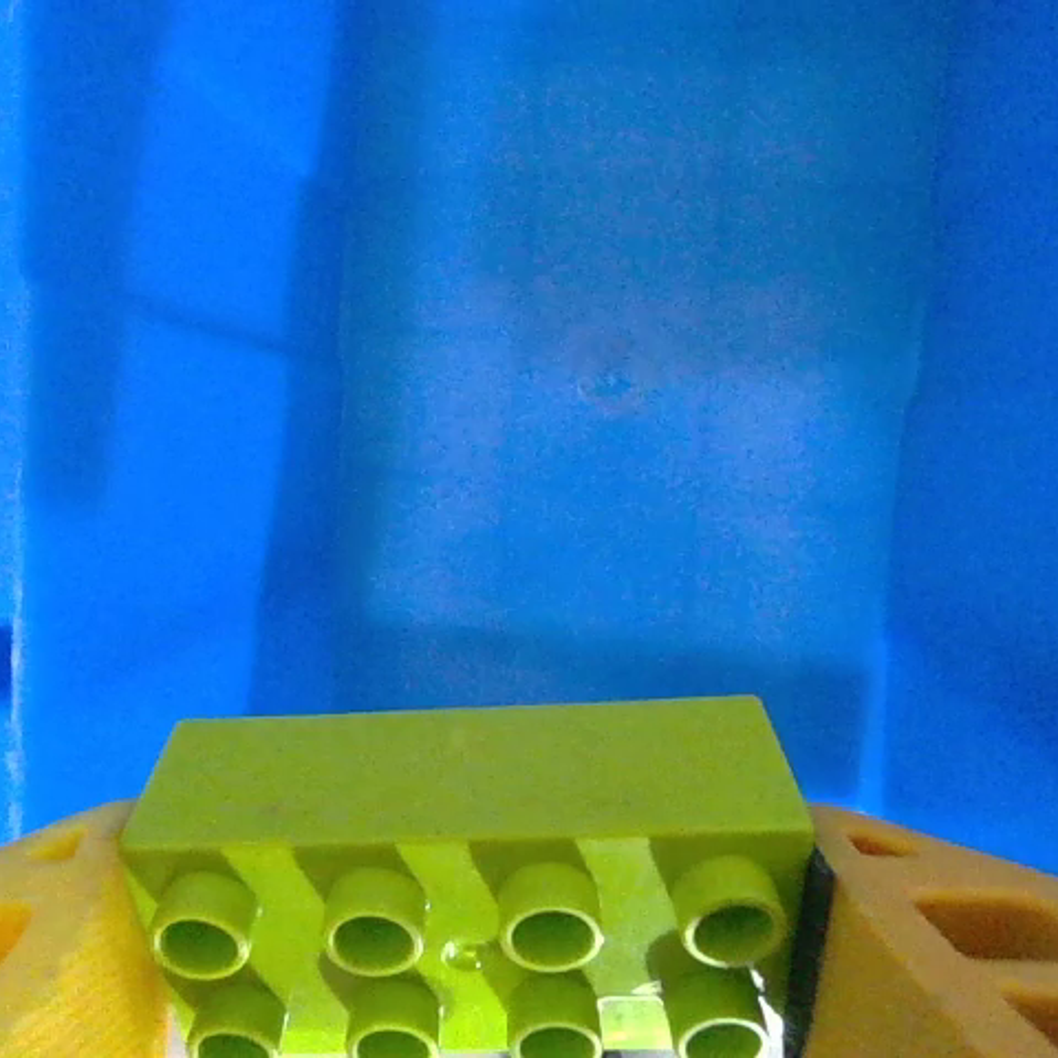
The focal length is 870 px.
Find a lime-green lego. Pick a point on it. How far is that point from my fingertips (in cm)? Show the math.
Where the fingertips would meet: pixel (475, 858), depth ≈ 9.3 cm
Lime-green lego: pixel (543, 880), depth ≈ 7.8 cm
Ahead = object depth − fingertip depth = 7.8 − 9.3 = -1.5 cm
Right of the fingertips ≈ 0.6 cm
Down from the fingertips ≈ -0.4 cm
Total distance = √(ahead² + right² + down²) = √((-1.5)² + 0.6² + (-0.4)²) = 1.7 cm
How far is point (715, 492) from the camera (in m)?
0.19
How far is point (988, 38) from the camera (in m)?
0.17
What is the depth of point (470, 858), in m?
0.08
